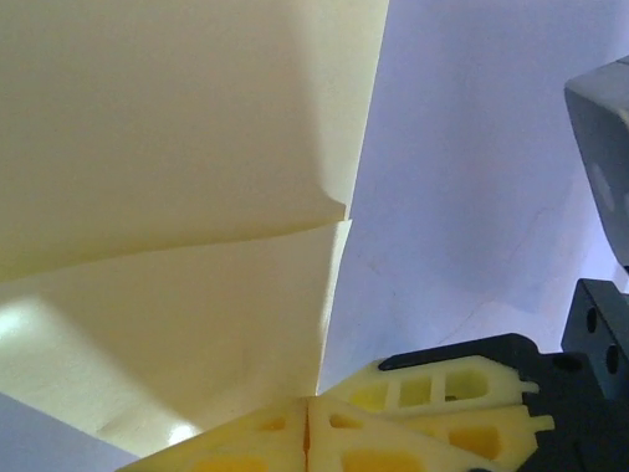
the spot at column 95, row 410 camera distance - 85 mm
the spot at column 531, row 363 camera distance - 113 mm
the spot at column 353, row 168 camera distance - 120 mm
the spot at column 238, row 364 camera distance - 108 mm
